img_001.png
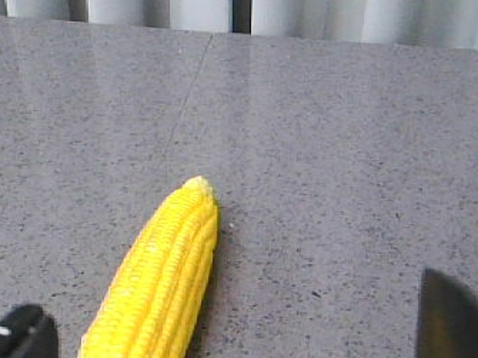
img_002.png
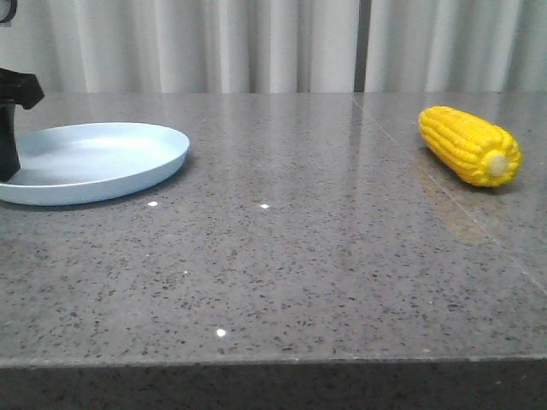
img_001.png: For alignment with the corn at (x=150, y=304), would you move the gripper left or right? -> Going by the photo, left.
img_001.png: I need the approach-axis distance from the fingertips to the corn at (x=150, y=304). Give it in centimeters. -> Roughly 20.5 cm.
